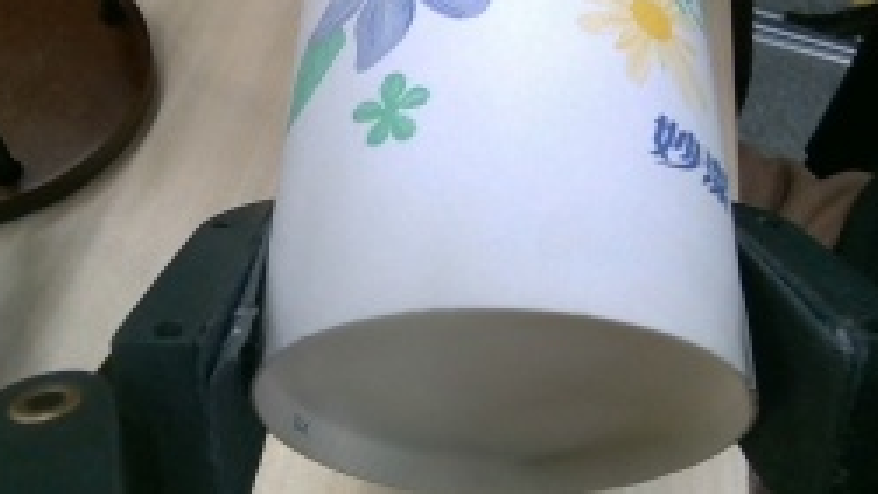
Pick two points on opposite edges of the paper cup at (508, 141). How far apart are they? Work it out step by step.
True span ~ 4.3 cm
Endpoints: (288, 141), (718, 141)
Span in pixels = 718 - 288 = 430 px
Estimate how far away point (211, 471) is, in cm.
6.9
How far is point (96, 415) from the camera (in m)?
0.06
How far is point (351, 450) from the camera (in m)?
0.09
